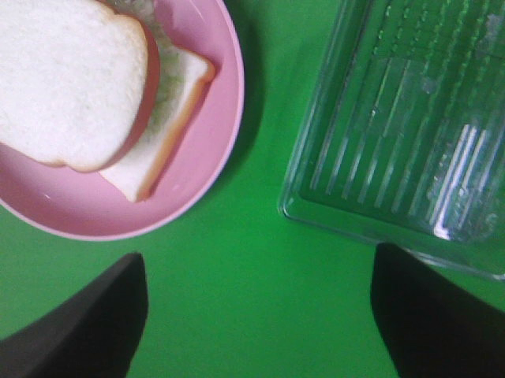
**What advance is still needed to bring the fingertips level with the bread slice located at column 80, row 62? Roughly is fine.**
13 centimetres

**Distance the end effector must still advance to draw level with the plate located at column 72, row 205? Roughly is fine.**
16 centimetres

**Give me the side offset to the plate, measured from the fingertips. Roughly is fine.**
13 centimetres left

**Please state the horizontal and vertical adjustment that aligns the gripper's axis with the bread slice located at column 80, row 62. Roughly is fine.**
10 centimetres left, 5 centimetres up

